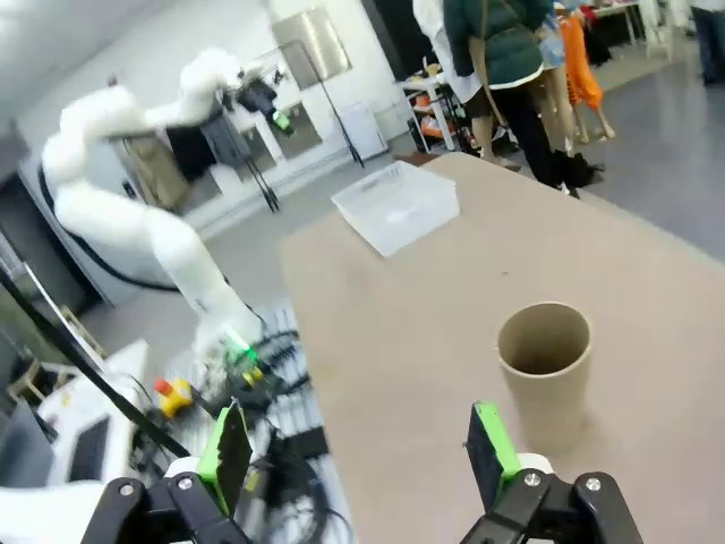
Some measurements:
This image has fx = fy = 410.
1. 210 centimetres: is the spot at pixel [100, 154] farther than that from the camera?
Yes
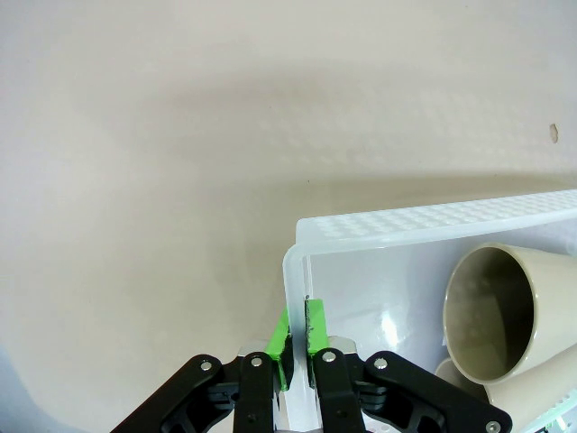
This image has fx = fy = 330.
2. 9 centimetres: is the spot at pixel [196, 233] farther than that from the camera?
Yes
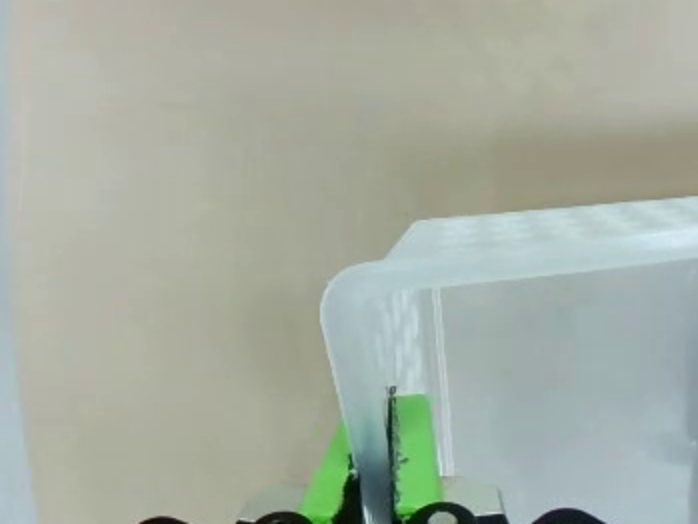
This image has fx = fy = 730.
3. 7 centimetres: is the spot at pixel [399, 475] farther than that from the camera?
Yes
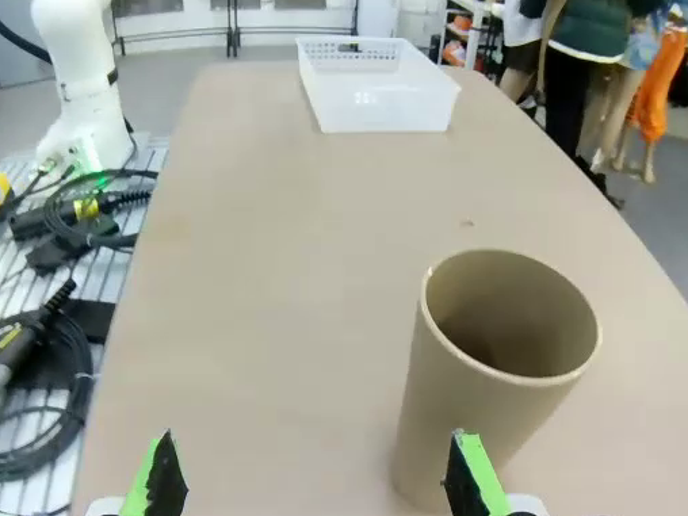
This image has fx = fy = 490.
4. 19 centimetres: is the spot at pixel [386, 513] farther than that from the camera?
Yes
